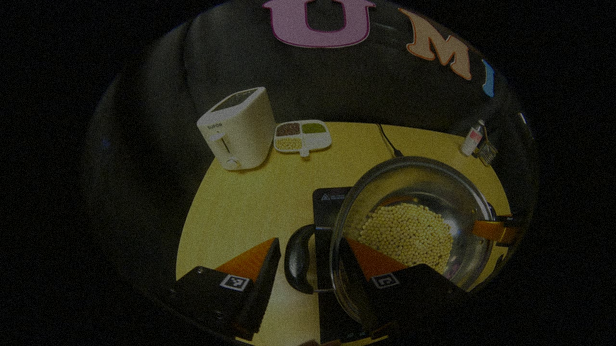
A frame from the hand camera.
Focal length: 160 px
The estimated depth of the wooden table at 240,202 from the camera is 0.28 metres.
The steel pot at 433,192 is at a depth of 0.18 metres.
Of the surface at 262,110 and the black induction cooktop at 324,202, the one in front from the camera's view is the black induction cooktop at 324,202.
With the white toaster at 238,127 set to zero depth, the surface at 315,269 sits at -0.06 metres.
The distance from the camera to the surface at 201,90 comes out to 0.33 metres.
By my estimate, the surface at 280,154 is 0.38 metres from the camera.
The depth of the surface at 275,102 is 0.42 metres.
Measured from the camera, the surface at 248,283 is 0.06 metres away.
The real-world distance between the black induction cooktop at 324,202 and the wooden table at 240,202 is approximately 0.16 metres.
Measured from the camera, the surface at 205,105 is 0.38 metres away.
